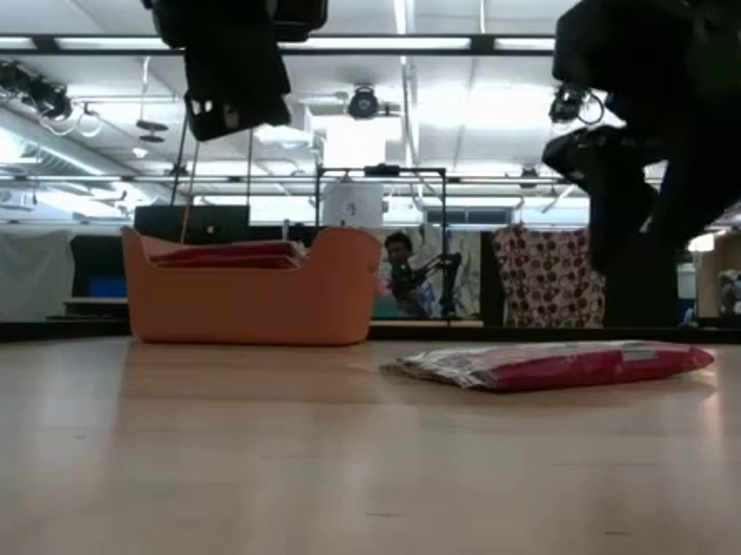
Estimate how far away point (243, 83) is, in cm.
32.2
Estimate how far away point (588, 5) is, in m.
0.27
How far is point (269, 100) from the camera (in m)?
0.32
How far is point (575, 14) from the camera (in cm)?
28.1
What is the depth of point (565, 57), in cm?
28.4
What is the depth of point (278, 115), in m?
0.31
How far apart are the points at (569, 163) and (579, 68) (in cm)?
6.3
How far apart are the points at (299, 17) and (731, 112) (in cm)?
27.6
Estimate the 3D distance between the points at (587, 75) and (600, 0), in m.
0.04
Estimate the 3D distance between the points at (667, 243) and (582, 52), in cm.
10.4
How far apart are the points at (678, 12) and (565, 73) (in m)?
0.06
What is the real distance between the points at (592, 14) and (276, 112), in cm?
17.7
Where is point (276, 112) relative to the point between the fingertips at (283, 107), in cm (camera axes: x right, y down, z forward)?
-0.6, 0.0, 0.9
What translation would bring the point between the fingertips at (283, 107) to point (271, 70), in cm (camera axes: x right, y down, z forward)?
-0.4, -1.7, -1.0
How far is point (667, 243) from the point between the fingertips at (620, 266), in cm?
2.8
